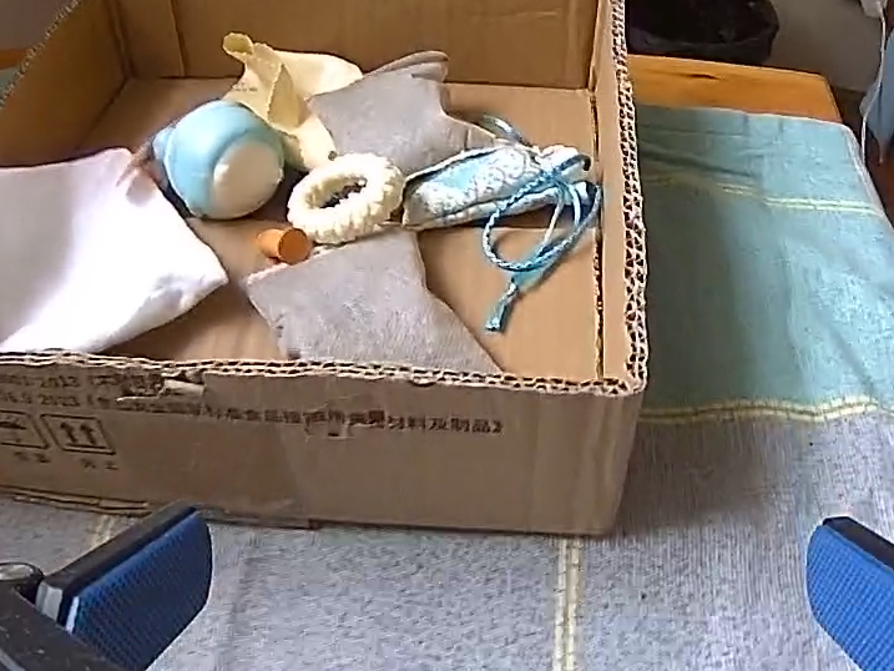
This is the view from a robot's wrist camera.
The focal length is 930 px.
Compare the depth of the white pouch at pixel 77,267 and the cream cloth at pixel 283,86. Which is farther?
a. the white pouch
b. the cream cloth
=> b.
Nearer to camera: the light blue drawstring bag at pixel 495,186, or the dark bin at pixel 701,11?
a. the light blue drawstring bag
b. the dark bin
=> a.
I'm about to grab the blue round toy at pixel 221,161. How wide is it?
a. 1.4 inches
b. 3.8 inches
c. 2.7 inches
d. 1.9 inches
=> d.
Does the open cardboard box at pixel 246,435 or the blue round toy at pixel 221,161 sit farther from the camera?
a. the open cardboard box
b. the blue round toy
=> b.
